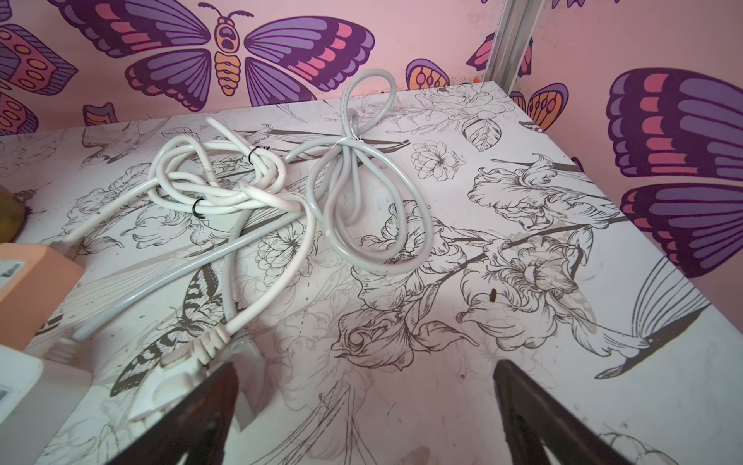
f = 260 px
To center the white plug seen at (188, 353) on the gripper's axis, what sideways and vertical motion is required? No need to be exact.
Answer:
left by 100 mm, down by 37 mm
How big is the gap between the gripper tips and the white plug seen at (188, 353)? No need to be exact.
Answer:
114 mm
